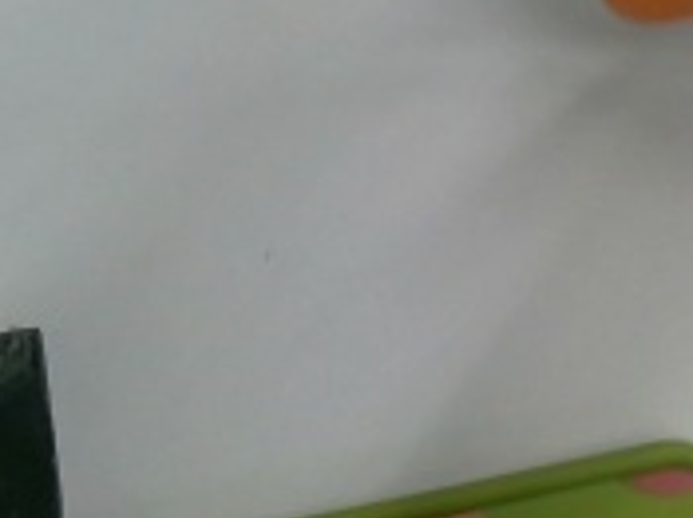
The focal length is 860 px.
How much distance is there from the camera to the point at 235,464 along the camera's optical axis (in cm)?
18.1

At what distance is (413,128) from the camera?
8.94 inches

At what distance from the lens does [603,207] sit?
21.9 cm

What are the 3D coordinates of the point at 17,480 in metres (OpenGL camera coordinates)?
(-0.031, -0.021, -0.082)

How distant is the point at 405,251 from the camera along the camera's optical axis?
209 mm

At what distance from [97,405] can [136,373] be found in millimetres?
11

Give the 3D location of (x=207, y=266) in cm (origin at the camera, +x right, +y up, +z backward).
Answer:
(-3.2, -0.2, -20.4)

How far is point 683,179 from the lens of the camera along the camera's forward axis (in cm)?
22.5

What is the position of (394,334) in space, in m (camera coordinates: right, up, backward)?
(0.011, -0.017, -0.198)

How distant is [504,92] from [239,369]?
4.17 inches

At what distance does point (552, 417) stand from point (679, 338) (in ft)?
0.129

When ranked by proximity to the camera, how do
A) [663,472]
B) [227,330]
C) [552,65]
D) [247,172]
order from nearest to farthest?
[663,472] < [227,330] < [247,172] < [552,65]

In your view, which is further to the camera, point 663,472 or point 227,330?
point 227,330

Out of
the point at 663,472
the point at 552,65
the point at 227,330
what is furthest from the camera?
the point at 552,65

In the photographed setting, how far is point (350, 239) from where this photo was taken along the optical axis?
20.9cm

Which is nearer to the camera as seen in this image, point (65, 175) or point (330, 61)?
point (65, 175)

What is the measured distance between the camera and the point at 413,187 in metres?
0.218

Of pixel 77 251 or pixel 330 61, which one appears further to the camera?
pixel 330 61

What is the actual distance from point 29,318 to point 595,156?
0.479 ft

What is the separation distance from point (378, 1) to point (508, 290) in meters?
0.096

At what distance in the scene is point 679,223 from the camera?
0.715ft

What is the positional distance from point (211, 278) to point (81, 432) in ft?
0.147

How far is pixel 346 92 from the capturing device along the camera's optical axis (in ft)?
0.760
